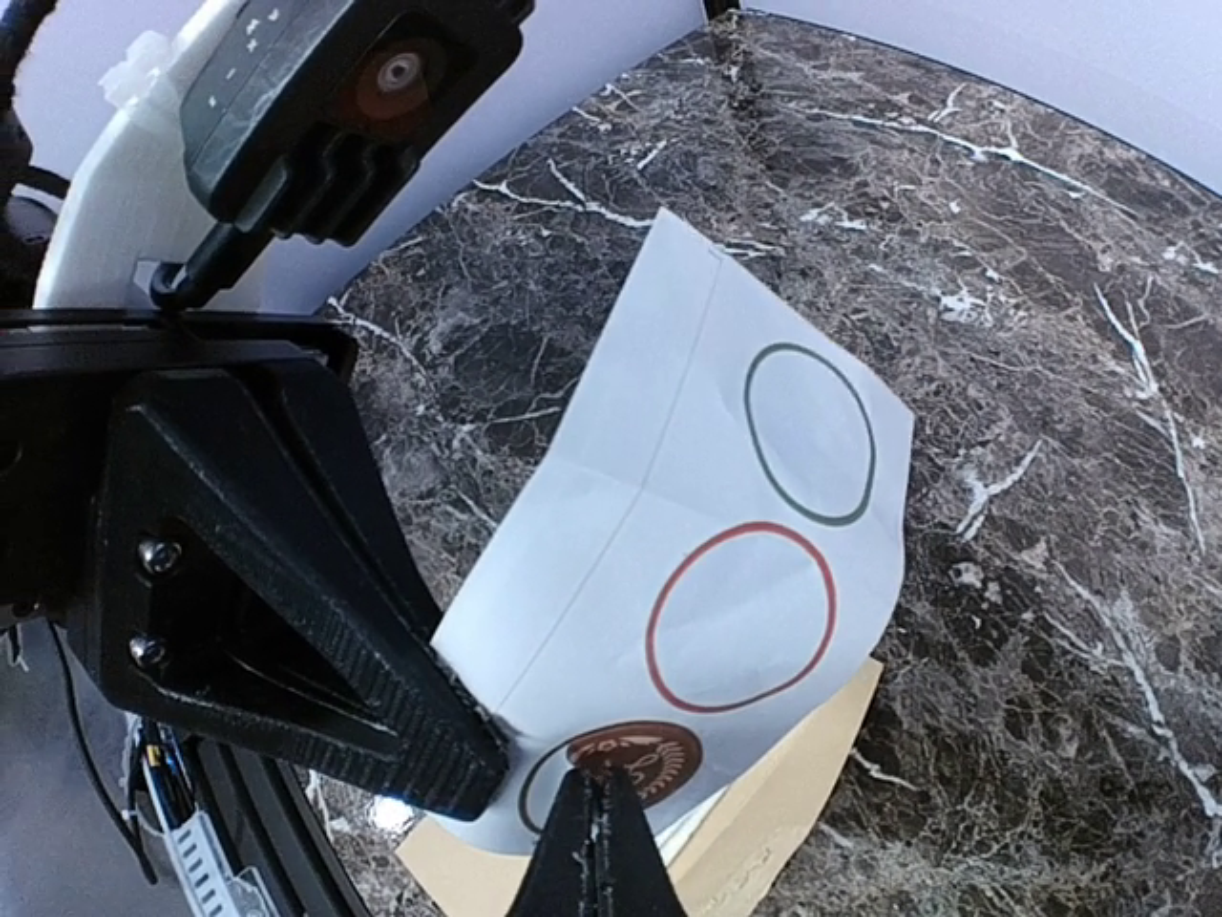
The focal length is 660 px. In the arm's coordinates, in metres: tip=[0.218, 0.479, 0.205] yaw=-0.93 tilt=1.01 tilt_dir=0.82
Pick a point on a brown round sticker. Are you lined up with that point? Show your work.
Brown round sticker: at (659, 755)
Spot straight below the gripper: (726, 801)
Error right in the picture ≈ 0.010 m (measured in the arm's xy plane; from this camera angle, the point appears left of the landing spot)
Error up in the picture ≈ 0.005 m
Picture right, in the arm's axes = (cos(yaw), sin(yaw)) = (cos(-0.93), sin(-0.93)) = (0.598, -0.802)
Picture up, in the arm's axes = (-sin(yaw), cos(yaw)) = (0.802, 0.598)
Move = error right * picture right + error up * picture up = 0.010 * (0.598, -0.802) + 0.005 * (0.802, 0.598) = (0.010, -0.005) m
Target = tip + move = (0.218, 0.479) + (0.010, -0.005) = (0.228, 0.474) m
Distance to move = sqrt(0.010^2 + (-0.005)^2) = 0.011 m
Lined up (within 0.02 m)? 0.011 < 0.02, so yes
